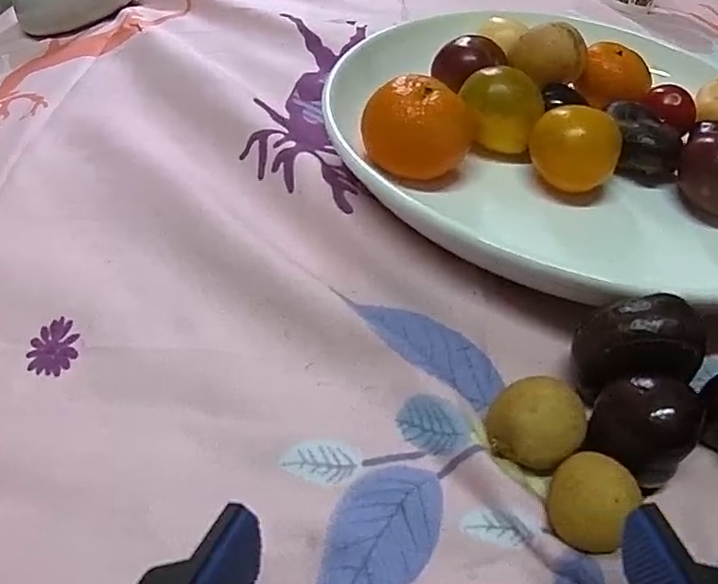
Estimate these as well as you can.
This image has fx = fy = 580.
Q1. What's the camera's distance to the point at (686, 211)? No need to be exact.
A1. 0.24 m

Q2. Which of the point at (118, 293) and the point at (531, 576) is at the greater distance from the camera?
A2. the point at (118, 293)

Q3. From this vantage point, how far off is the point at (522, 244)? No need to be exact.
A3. 0.22 m

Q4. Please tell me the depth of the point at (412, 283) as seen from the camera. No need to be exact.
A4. 0.21 m

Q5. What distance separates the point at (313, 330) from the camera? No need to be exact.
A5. 0.20 m

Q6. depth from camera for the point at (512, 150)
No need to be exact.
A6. 0.25 m

